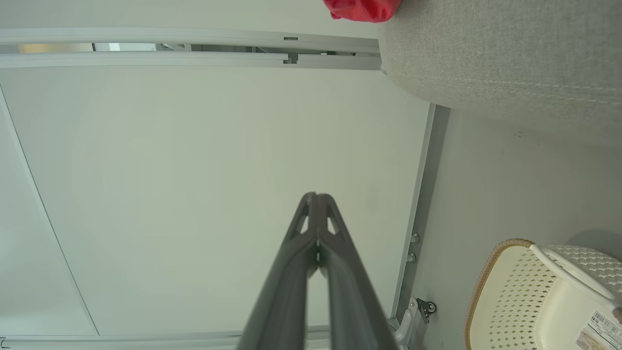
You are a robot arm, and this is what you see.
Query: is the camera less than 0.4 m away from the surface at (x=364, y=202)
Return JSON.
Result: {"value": false}
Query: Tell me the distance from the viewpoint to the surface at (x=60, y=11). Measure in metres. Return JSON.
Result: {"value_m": 0.577}
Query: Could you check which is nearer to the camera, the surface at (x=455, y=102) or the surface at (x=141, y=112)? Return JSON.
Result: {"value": "surface at (x=455, y=102)"}
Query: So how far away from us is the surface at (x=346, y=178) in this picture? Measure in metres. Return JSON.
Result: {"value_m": 0.800}
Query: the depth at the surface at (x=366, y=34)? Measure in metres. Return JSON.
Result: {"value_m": 0.663}
